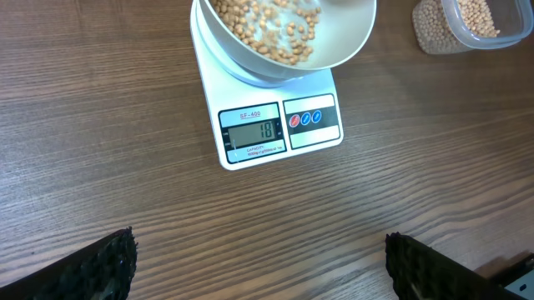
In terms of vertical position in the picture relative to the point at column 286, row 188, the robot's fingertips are further down.
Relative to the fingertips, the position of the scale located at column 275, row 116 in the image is higher.
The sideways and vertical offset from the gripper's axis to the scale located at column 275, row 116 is 9 mm to the right and 24 mm down.
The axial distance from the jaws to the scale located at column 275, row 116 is 210 mm.
